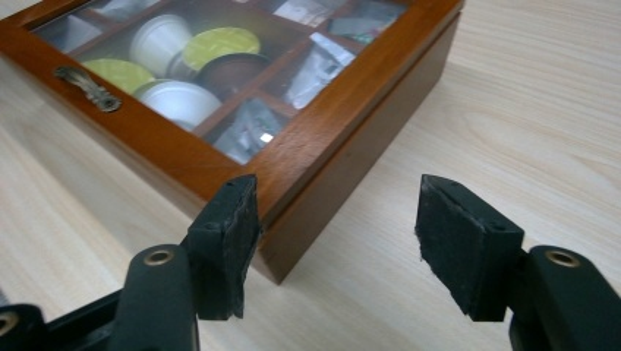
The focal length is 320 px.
In this image, is the spot at (422, 228) over 20 cm away from the camera? Return a boolean. False
Estimate the camera's range to the spot at (32, 136). Report lengths in cm. 24 cm
Range to the spot at (59, 76)? Report lengths in cm. 17 cm
